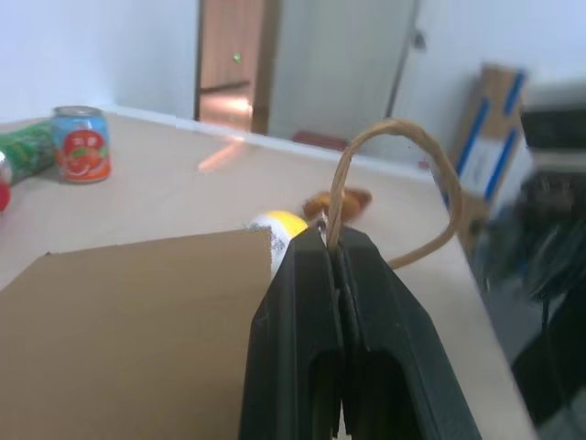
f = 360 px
### Distance, the spot at pixel (325, 261) to the spot at pixel (51, 179)?
[A] 38.7 inches [B] 19.6 inches
B

### Give the depth of the spot at pixel (51, 179) relative to the camera.
[A] 17.8 inches [B] 8.8 inches [C] 36.0 inches
A

### The spot at pixel (64, 125) — depth?
[A] 32.0 inches [B] 4.6 inches [C] 16.8 inches [D] 8.8 inches
C

